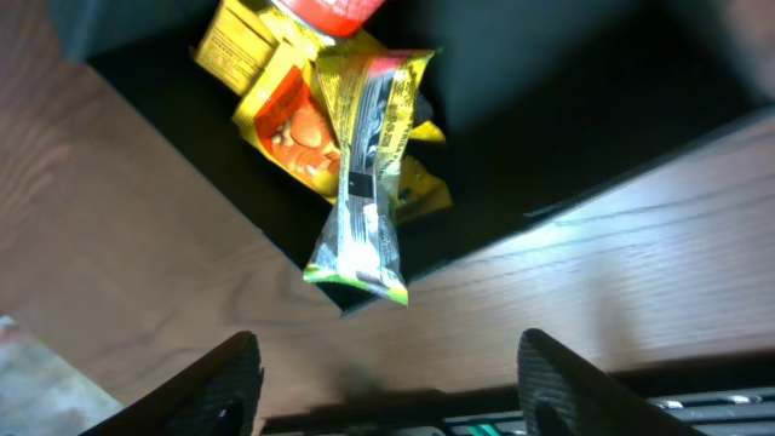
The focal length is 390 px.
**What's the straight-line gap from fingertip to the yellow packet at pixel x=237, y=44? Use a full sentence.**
The yellow packet at pixel x=237, y=44 sits 18.1 cm from the gripper's fingertips.

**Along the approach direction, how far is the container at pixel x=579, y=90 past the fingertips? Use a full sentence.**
In the pointing direction, the distance still to close between the jaws and the container at pixel x=579, y=90 is 12.6 cm.

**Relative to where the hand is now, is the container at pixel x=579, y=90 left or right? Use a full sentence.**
For alignment with the container at pixel x=579, y=90, the direction of travel is right.

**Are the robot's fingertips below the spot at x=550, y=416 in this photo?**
No.

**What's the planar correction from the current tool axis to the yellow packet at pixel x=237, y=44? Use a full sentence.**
To line the gripper up with the yellow packet at pixel x=237, y=44 in its own frame, it should move 7.7 cm to the left and 6.8 cm up.

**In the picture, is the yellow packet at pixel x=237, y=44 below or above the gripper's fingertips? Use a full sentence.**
In the picture, the yellow packet at pixel x=237, y=44 is above the gripper's fingertips.

